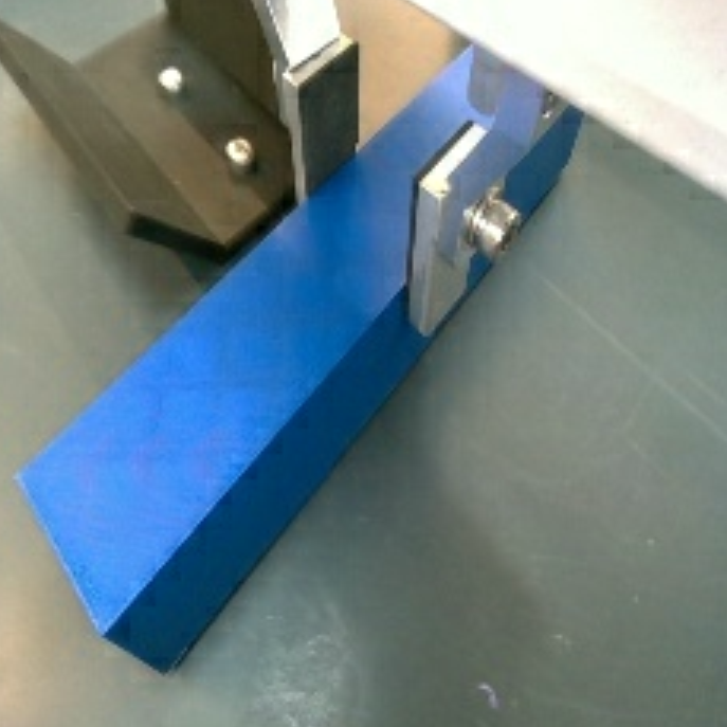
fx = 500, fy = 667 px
what depth is the point at x=512, y=401 at
I need it in cm. No need to be exact. Digits only.
16
does the point at x=696, y=423 sit closer to the lens than the point at x=20, y=687 does
True or false?
False.
What depth would a depth sensor at the camera report for the point at x=96, y=160? I need it in cm. No need to be exact. Digits only.
15
